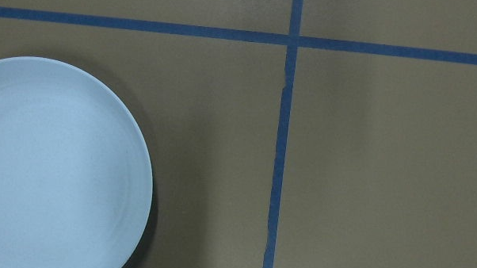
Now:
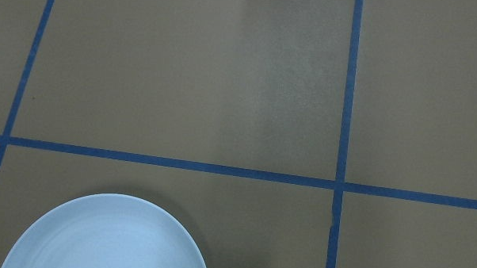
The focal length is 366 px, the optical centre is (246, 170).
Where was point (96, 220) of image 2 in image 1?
[14, 92]
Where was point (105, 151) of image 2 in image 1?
[15, 9]
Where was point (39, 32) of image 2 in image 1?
out of view
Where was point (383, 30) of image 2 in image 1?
out of view
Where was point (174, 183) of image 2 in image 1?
[102, 45]
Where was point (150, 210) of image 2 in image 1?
[74, 75]
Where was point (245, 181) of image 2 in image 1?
[185, 39]
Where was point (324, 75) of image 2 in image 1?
out of view
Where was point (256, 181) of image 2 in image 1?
[198, 39]
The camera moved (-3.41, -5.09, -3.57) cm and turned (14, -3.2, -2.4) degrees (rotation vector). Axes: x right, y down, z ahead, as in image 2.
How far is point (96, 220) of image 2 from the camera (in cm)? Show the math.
In image 1: (14, 92)
Lens distortion: small
With the camera's turn undone = (14, 92) rotated by (-14, 3.2, 2.4) degrees = (48, 175)
Disparity in x = 48 - 96 = -48 px
Pixels from centre = 48 - 246 = -198 px
Depth = (focal length * move right - pixels from centre * move ahead) / disparity = (366 * (-3.41) - (-198) * (-3.57)) / (-48) = (-1248.06 - 706.86) / (-48) = -1954.92 / (-48) = 40.7 cm
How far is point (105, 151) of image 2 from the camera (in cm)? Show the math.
In image 1: (15, 9)
Lens distortion: small
With the camera's turn undone = (15, 9) rotated by (-14, 3.2, 2.4) degrees = (62, 102)
Disparity in y = 102 - 151 = -49 px
Pixels from centre = 102 - 170 = -68 px
Depth = (focal length * move down - pixels from centre * move ahead) / disparity = (366 * (-5.09) - (-68) * (-3.57)) / (-49) = (-1862.94 - 242.76) / (-49) = -2105.7 / (-49) = 43.0 cm
